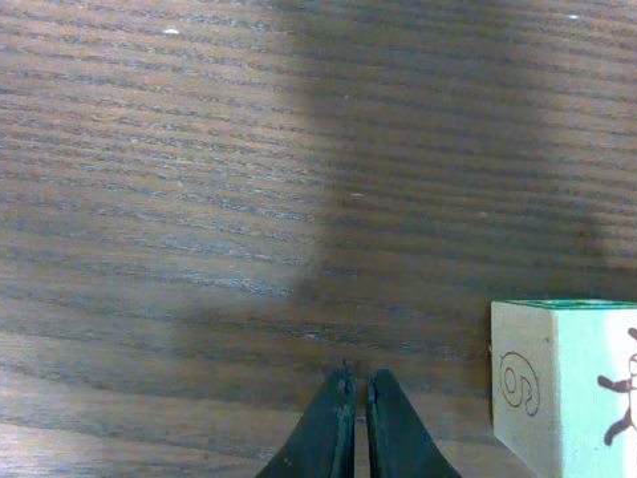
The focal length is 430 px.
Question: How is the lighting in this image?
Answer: The light is uneven, with a broad shadow falling across the wooden surface.

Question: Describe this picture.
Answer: A dark gripper tip points over a dark brown wood-grain surface, with a pale block bearing a spiral mark and a partly visible dark drawing at the right edge.

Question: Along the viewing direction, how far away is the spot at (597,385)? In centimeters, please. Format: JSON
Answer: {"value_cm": 7.0}

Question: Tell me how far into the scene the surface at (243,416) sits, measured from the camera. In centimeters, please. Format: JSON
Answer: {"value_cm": 9.7}

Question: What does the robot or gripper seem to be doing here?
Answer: Possibly moving near a block

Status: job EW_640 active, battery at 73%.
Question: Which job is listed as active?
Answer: The active job is EW_640.

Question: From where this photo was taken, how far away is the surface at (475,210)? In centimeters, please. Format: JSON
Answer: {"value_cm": 10.1}

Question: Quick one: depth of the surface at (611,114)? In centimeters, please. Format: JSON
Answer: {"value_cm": 10.3}

